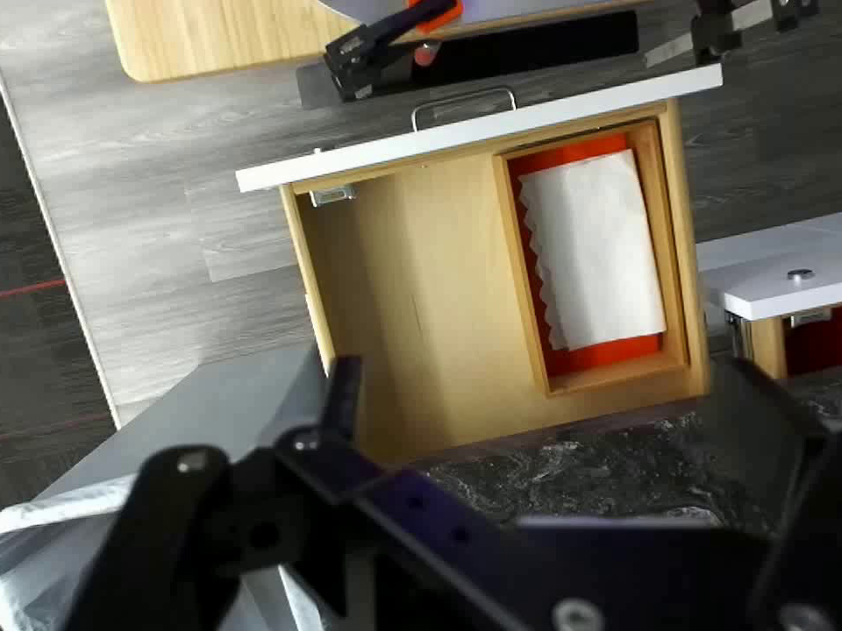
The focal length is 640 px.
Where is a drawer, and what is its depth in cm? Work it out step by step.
Pixel: (410, 251)
Opposite edges: (311, 317), (693, 249)
Size in pixels = √((693 - 311)² + (317 - 249)²) = 388 px
Actual size ≈ 38.6 cm
Depth = focal length × actual size / size in pixels = 640 × 38.6 / 388 = 63.7 cm
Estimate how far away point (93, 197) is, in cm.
138.0
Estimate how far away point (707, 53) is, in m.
0.580
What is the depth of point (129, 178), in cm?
137.3
